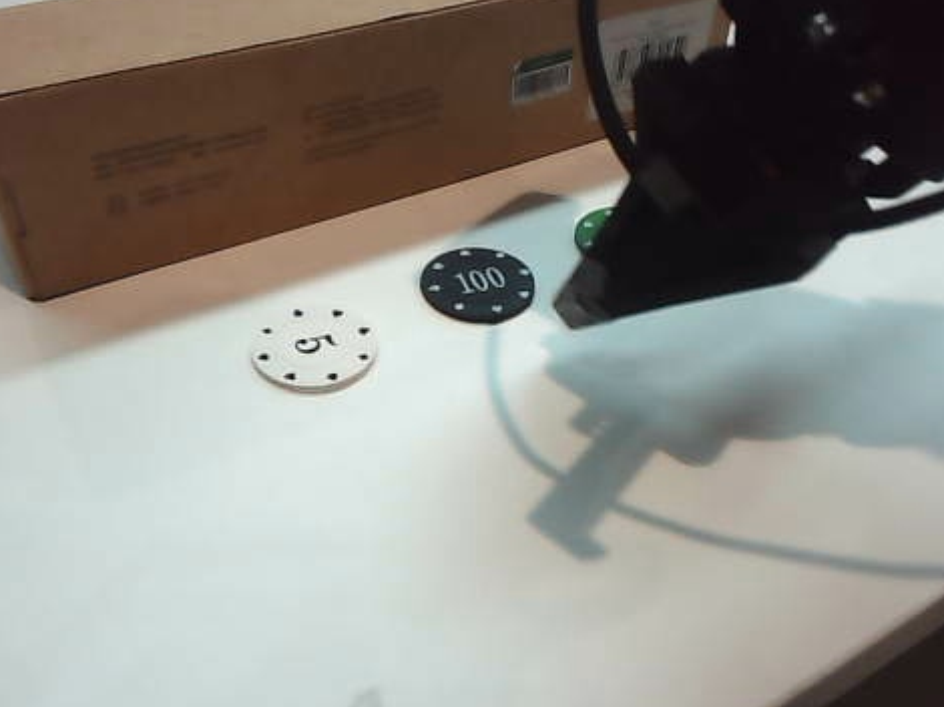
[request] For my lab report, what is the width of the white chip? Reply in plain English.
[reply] Probably around 0.038 metres.
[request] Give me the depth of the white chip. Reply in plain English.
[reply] Close to 0.277 metres.
